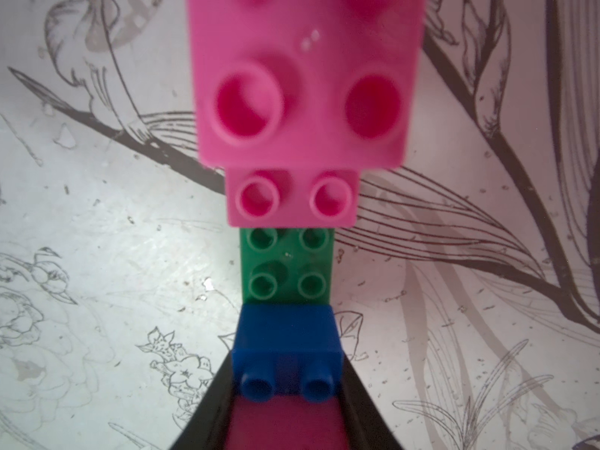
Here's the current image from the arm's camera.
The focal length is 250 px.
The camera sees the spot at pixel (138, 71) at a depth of 8.1 cm.
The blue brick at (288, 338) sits 7.4 cm from the camera.
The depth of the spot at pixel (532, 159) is 10.5 cm.
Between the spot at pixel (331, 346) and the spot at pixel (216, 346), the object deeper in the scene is the spot at pixel (216, 346).
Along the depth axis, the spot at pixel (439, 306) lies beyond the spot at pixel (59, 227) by 2.9 cm.
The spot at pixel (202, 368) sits 12.0 cm from the camera.
